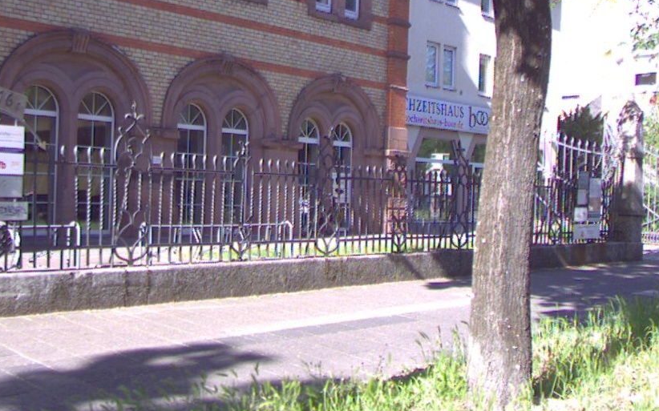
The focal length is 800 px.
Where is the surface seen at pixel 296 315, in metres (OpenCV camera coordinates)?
(-0.33, 0.99, 7.47)

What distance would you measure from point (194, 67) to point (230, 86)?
1.15m

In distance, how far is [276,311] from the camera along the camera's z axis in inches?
300

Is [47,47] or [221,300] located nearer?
[221,300]

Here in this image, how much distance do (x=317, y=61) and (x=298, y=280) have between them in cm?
979

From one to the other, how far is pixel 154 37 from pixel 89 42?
144 cm

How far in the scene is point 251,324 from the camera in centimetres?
678

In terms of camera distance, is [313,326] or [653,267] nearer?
[313,326]

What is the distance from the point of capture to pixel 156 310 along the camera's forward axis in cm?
720

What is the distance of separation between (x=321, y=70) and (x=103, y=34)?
5.76 metres

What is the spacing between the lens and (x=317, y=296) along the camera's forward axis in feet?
28.3

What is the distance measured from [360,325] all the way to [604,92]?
4528 centimetres

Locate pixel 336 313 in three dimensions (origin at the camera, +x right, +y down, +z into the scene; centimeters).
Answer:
(4, 98, 757)

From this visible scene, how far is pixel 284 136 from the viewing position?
17.4 meters

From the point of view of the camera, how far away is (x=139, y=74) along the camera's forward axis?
14.5m

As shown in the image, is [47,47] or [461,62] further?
[461,62]

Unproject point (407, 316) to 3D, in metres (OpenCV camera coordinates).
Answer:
(0.72, 1.03, 7.79)

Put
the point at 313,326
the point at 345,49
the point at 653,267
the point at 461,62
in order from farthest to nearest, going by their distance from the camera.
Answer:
the point at 461,62 > the point at 345,49 > the point at 653,267 > the point at 313,326

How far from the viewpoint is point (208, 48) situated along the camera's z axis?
15697mm

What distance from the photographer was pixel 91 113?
14.1 m

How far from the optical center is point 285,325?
6904mm

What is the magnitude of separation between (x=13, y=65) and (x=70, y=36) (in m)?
1.22

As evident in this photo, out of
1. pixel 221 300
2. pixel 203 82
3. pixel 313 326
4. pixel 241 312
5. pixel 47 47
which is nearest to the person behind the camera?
pixel 313 326
